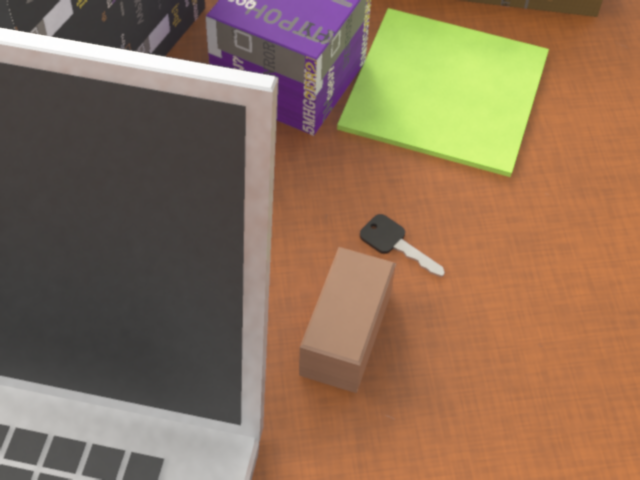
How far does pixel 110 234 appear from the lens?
16.92 inches

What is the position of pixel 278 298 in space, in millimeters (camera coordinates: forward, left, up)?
(573, 22, -31)

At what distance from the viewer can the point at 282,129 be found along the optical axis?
25.23 inches

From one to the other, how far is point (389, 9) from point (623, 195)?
19.4 centimetres

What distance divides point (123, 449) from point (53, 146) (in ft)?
0.562

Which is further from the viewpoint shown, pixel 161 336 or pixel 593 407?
pixel 593 407

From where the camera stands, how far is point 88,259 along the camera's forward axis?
444mm

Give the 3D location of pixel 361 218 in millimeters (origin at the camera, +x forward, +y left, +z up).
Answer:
(605, -23, 12)

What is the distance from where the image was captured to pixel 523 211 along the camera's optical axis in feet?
2.006

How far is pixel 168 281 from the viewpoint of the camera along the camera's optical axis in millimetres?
443

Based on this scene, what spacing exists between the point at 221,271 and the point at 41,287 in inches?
3.39

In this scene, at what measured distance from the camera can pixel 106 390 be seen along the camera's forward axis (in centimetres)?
51.0

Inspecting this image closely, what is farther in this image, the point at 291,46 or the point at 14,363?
the point at 291,46

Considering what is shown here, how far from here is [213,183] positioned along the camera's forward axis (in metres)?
0.398

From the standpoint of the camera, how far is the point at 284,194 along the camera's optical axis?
613 millimetres

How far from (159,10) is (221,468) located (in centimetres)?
28.2

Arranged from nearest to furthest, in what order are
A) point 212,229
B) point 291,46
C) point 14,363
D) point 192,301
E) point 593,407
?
point 212,229 → point 192,301 → point 14,363 → point 593,407 → point 291,46
